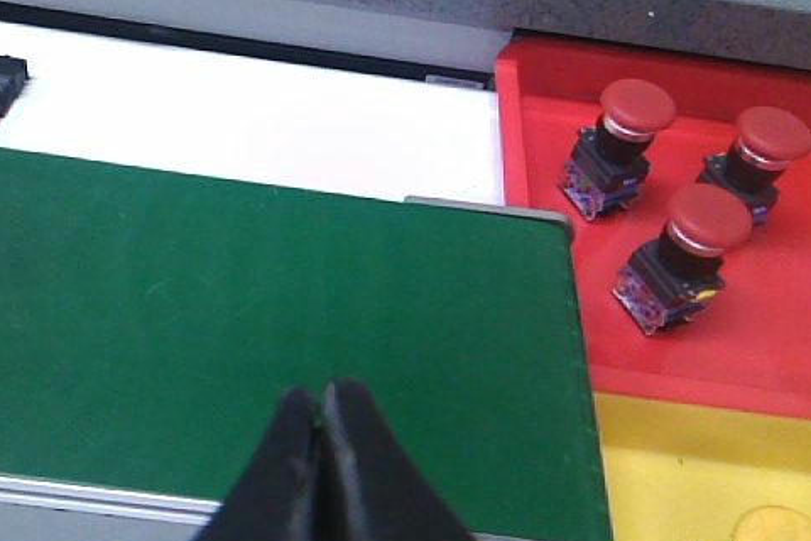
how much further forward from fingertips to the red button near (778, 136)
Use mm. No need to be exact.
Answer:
313 mm
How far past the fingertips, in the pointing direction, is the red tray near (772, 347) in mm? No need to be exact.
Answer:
281 mm
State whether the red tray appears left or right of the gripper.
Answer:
right
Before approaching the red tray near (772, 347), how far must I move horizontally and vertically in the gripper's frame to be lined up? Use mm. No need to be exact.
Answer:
right by 227 mm, then down by 138 mm
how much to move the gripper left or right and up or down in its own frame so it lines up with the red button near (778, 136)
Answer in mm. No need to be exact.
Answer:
right by 226 mm, then down by 36 mm
